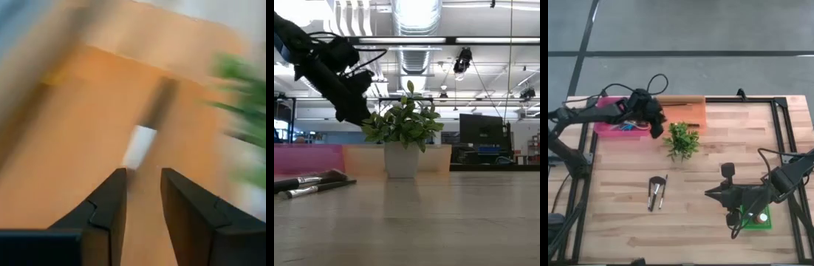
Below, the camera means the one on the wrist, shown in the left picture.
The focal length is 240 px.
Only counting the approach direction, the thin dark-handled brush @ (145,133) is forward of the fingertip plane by 12.5 cm.
